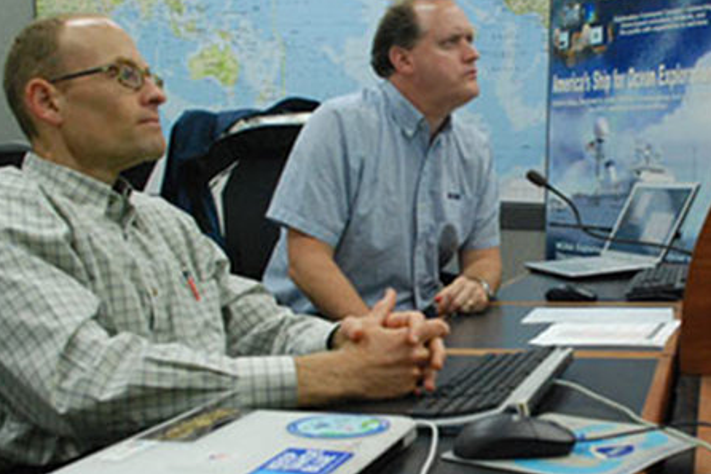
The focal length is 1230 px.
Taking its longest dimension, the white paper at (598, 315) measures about 0.25m.
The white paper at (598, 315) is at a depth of 2.04m.
